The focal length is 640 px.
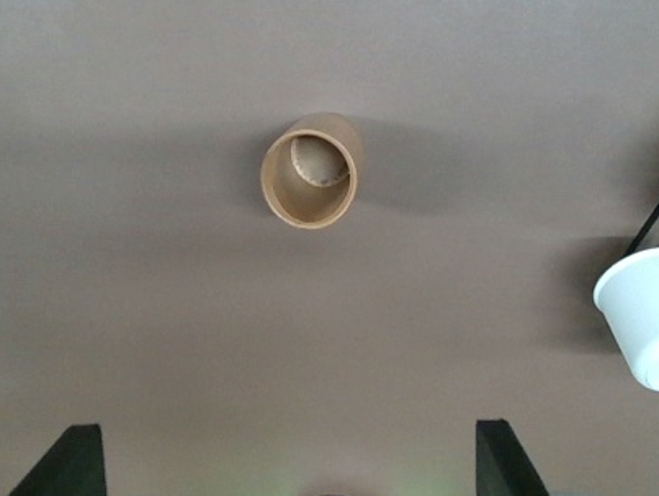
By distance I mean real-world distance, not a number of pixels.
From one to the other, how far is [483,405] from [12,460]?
0.576 m

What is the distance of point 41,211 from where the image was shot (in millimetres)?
682

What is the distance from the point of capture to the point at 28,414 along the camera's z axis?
2.540ft

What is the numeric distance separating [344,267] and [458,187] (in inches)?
5.68

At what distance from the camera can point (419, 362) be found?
0.693m

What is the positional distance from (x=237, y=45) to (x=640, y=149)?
1.305 feet

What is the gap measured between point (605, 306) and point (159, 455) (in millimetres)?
532

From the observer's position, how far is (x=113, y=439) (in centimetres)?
77.2

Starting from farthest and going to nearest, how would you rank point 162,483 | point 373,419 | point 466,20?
point 162,483
point 373,419
point 466,20

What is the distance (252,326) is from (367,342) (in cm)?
12.6

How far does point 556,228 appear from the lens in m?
0.626

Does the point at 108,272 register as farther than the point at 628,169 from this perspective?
Yes

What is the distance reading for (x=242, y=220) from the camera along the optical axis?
66.0cm

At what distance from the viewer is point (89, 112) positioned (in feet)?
2.095

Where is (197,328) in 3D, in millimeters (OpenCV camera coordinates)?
(-146, 88, 709)

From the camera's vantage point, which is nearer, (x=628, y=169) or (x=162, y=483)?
(x=628, y=169)

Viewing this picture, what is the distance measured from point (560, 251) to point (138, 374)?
48.3cm

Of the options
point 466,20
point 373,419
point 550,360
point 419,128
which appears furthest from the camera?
point 373,419

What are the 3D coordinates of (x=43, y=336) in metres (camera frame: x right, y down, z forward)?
(-0.328, 0.100, 0.735)

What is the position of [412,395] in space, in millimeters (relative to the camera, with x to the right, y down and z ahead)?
(92, 160, 707)

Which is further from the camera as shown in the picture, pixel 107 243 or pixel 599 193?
pixel 107 243

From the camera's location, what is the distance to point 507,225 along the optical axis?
24.82 inches

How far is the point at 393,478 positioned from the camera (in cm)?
74.6
